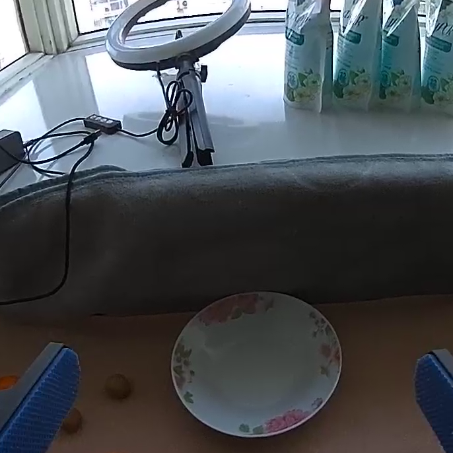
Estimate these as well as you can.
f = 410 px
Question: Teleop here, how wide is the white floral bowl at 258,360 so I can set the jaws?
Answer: Approximately 17.7 cm.

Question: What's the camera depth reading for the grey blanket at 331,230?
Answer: Approximately 39.5 cm.

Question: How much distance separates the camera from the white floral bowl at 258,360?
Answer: Approximately 43.1 cm.

